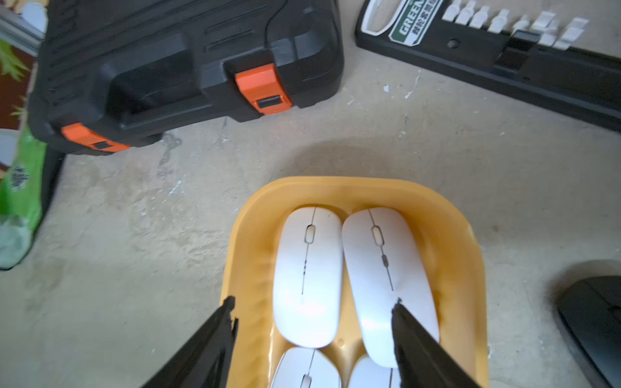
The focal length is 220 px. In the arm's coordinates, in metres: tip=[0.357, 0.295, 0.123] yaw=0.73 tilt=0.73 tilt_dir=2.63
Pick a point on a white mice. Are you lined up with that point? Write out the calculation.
White mice: at (382, 259)
Going straight down, the gripper lands at: (338, 285)
Offset right in the picture: about 0.034 m
Offset up in the picture: about 0.019 m
Picture right, in the arm's axes = (cos(yaw), sin(yaw)) = (cos(0.73), sin(0.73)) = (0.745, 0.667)
Picture up, in the arm's axes = (-sin(yaw), cos(yaw)) = (-0.667, 0.745)
Move = offset right * picture right + offset up * picture up = 0.034 * (0.745, 0.667) + 0.019 * (-0.667, 0.745) = (0.013, 0.037) m
New position = tip + move = (0.357, 0.295) + (0.013, 0.037) = (0.370, 0.332) m
Distance to move = sqrt(0.013^2 + 0.037^2) = 0.039 m
Lined up (within 0.02 m)? 0.039 >= 0.02, so no
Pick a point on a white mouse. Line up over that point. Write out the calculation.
White mouse: at (305, 368)
Going straight down, the gripper lands at: (338, 285)
Offset right in the picture: about -0.029 m
Offset up in the picture: about -0.061 m
Picture right, in the arm's axes = (cos(yaw), sin(yaw)) = (cos(0.73), sin(0.73)) = (0.745, 0.667)
Picture up, in the arm's axes = (-sin(yaw), cos(yaw)) = (-0.667, 0.745)
Move = offset right * picture right + offset up * picture up = -0.029 * (0.745, 0.667) + (-0.061) * (-0.667, 0.745) = (0.019, -0.065) m
New position = tip + move = (0.357, 0.295) + (0.019, -0.065) = (0.376, 0.230) m
Distance to move = sqrt(0.019^2 + (-0.065)^2) = 0.068 m
Lined up to begin with (within 0.02 m)? 0.068 >= 0.02, so no
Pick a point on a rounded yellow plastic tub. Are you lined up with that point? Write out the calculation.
Rounded yellow plastic tub: at (441, 228)
Going straight down, the gripper lands at: (338, 285)
Offset right in the picture: about 0.074 m
Offset up in the picture: about 0.040 m
Picture right, in the arm's axes = (cos(yaw), sin(yaw)) = (cos(0.73), sin(0.73)) = (0.745, 0.667)
Picture up, in the arm's axes = (-sin(yaw), cos(yaw)) = (-0.667, 0.745)
Move = offset right * picture right + offset up * picture up = 0.074 * (0.745, 0.667) + 0.040 * (-0.667, 0.745) = (0.028, 0.079) m
New position = tip + move = (0.357, 0.295) + (0.028, 0.079) = (0.385, 0.374) m
Distance to move = sqrt(0.028^2 + 0.079^2) = 0.084 m
Lined up (within 0.02 m)? 0.084 >= 0.02, so no
